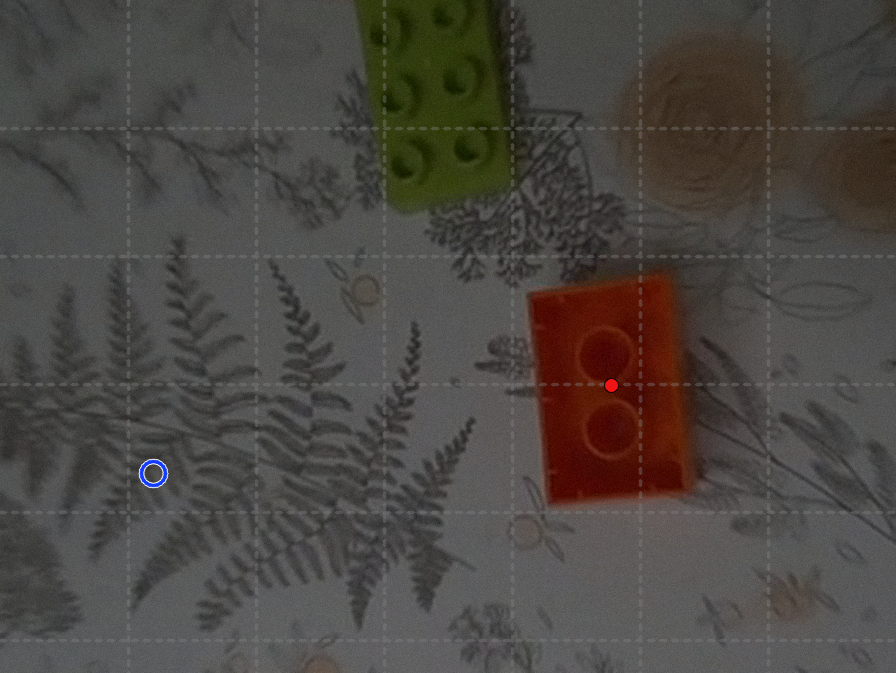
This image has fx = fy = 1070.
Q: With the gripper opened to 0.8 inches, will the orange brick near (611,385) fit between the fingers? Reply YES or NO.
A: NO
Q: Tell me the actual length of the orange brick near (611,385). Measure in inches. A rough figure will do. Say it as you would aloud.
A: two inches
